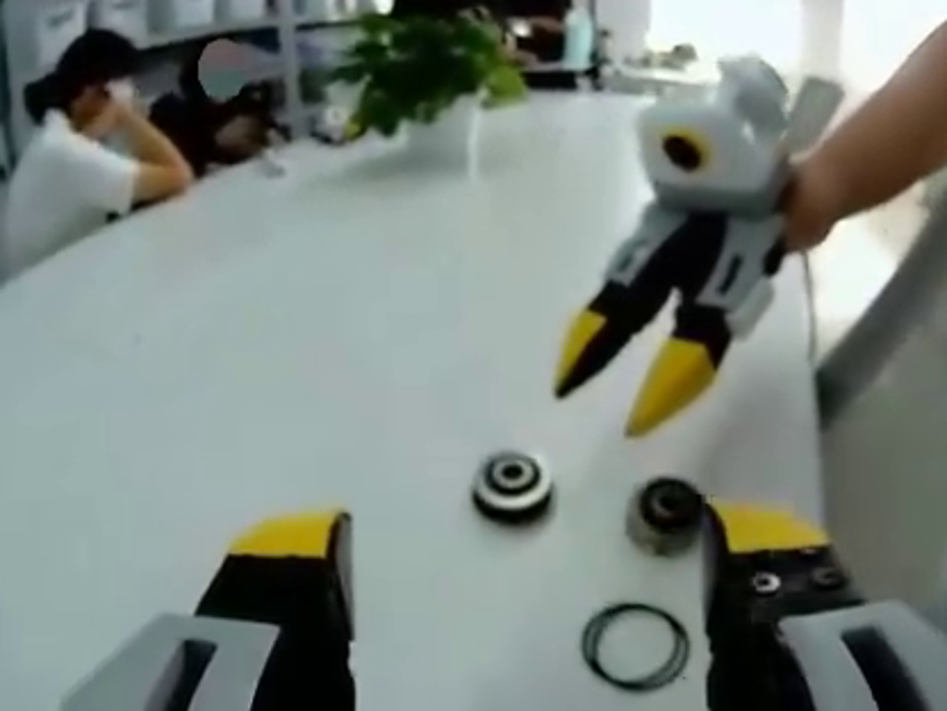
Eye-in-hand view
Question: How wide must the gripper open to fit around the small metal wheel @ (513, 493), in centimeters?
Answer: Close to 4.0 cm.

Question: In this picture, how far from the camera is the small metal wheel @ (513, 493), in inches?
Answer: It's 9.2 in away.

